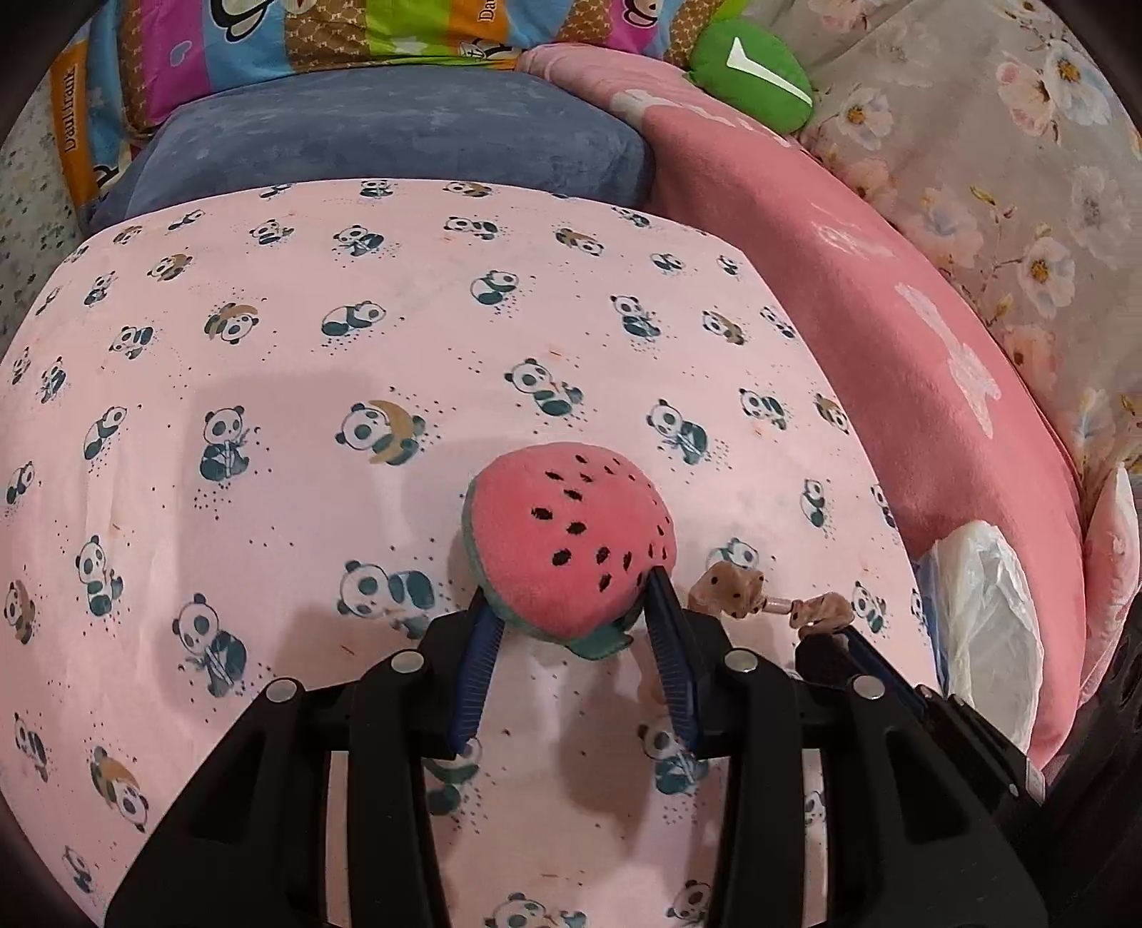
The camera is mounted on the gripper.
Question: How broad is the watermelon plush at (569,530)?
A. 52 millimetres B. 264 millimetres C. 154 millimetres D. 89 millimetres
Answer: A

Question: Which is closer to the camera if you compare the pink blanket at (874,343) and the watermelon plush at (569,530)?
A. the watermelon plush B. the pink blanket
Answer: A

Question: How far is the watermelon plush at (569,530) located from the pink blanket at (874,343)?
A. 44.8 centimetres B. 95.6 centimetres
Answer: A

